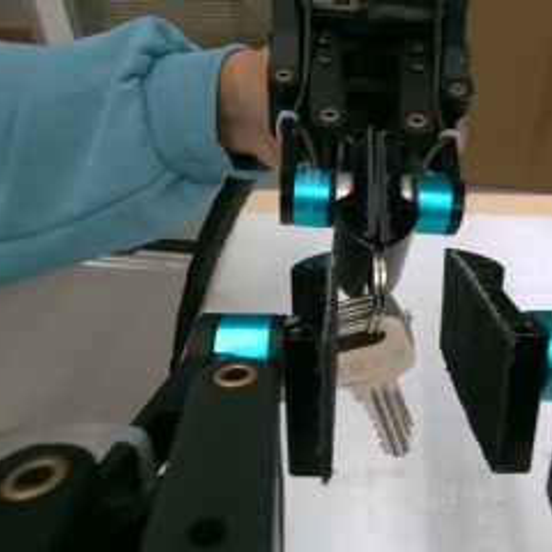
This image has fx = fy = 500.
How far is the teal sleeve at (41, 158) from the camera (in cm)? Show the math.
Actual size ~ 13.1 cm
Endpoints: (41, 47), (43, 271)
Size in the image = sqrt((43 - 41)**2 + (271 - 47)**2) = 224 px
Depth = focal length * actual size / size in the image = 500 * 13.1 / 224 = 29.2 cm
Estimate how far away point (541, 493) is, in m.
0.298
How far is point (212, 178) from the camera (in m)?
0.302
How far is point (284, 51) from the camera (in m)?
0.154
